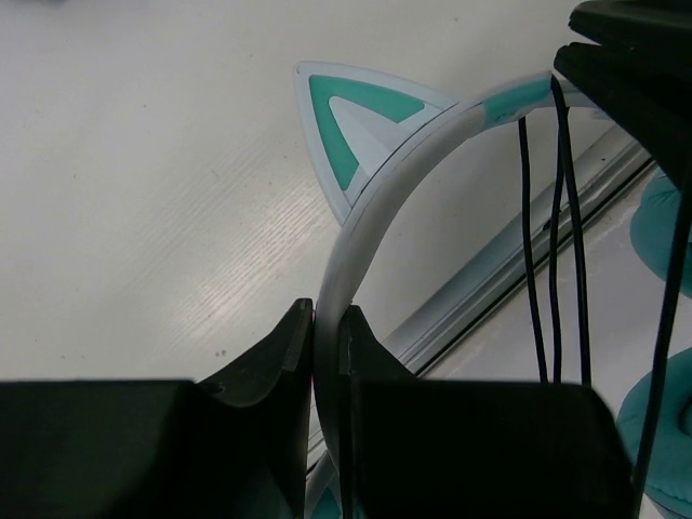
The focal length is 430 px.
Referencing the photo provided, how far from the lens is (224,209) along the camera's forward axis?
0.325m

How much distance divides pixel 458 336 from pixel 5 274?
36.4 cm

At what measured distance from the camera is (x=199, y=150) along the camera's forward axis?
12.60 inches

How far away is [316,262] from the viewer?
1.078 feet

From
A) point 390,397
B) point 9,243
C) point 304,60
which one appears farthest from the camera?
point 9,243

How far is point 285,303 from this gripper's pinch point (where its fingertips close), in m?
0.189

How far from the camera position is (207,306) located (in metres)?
0.335

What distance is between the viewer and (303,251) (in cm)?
32.8

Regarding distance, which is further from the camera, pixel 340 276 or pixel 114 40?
pixel 114 40

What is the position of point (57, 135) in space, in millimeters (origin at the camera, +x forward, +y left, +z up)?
(321, 220, 98)

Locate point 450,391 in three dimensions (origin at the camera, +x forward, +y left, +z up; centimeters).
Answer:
(3.4, -0.8, -1.0)

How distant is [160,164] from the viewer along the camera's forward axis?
0.322 metres

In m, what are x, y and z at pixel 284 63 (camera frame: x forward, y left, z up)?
(0.310, 0.045, 0.147)

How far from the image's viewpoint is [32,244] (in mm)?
332

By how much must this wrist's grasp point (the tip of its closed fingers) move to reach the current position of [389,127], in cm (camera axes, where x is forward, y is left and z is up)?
(-1.9, -2.0, 5.9)

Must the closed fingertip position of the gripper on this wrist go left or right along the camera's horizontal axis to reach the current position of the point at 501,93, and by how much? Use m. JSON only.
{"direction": "right", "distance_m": 0.053}

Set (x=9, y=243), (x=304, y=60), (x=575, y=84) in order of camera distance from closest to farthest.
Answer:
(x=575, y=84) → (x=304, y=60) → (x=9, y=243)

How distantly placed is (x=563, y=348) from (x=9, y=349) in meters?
0.443

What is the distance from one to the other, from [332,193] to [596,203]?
0.873 ft

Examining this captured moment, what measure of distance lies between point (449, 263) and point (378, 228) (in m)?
0.212

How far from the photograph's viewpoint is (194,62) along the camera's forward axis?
312mm

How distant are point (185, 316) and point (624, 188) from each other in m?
0.349

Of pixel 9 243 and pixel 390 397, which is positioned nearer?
pixel 390 397

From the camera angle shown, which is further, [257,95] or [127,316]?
[127,316]

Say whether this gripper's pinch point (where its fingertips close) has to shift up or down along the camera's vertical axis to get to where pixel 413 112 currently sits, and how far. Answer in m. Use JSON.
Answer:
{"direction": "up", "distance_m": 0.063}

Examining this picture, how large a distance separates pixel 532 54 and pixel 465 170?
95mm

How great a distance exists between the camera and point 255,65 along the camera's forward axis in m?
0.311
